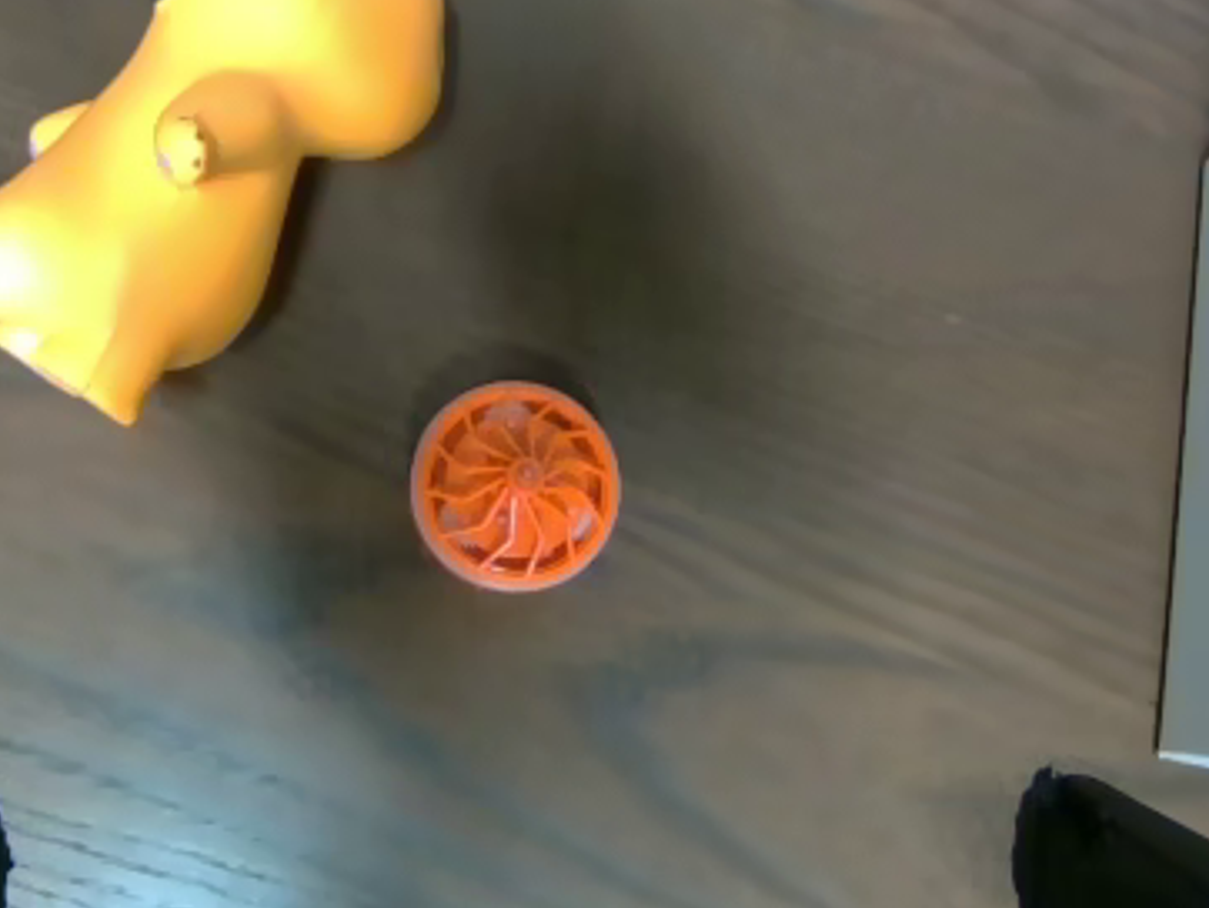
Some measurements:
**Question:** On screen, must the yellow dinosaur seen at (x=175, y=165) move down or up to reach the orange disc seen at (x=512, y=489)?
**Answer:** down

**Question:** Would a person carrying the orange disc seen at (x=512, y=489) over to the yellow dinosaur seen at (x=175, y=165) have to move it toward the right or the left side of the photo?
**Answer:** left

**Question:** Given a maximum jaw aperture of 7.7 centimetres, is the orange disc seen at (x=512, y=489) too wide to be grasped between the jaws? (yes/no)
**Answer:** no

